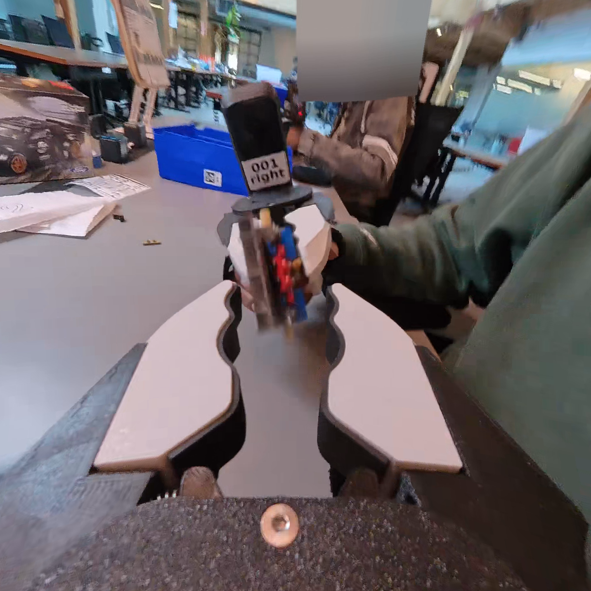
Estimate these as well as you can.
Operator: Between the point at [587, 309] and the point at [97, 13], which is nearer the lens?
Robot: point at [587, 309]
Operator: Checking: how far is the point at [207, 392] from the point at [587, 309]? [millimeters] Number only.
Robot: 265
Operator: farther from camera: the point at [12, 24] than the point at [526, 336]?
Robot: Yep.
